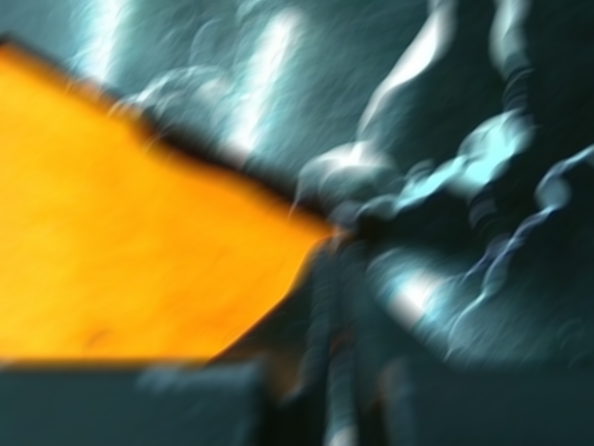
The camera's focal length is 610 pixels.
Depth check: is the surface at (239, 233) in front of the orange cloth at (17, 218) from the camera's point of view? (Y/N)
Y
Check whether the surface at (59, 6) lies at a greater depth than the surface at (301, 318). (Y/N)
Y
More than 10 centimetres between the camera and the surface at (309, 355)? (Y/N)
N
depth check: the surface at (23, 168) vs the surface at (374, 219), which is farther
surface at (23, 168)
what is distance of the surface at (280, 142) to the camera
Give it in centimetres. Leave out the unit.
16.2
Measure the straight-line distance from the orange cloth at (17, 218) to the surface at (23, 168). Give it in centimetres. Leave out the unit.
1.9
